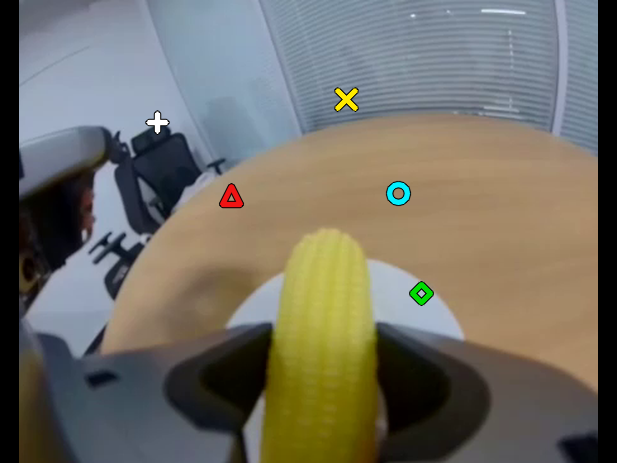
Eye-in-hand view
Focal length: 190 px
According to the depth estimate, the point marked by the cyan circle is 21.5 cm from the camera.
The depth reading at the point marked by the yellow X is 70.6 cm.
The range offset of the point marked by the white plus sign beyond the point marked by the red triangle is 90.5 cm.
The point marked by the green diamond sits 10.2 cm from the camera.
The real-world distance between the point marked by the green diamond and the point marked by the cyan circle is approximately 14.6 cm.
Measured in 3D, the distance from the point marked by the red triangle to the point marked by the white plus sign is 169.2 cm.
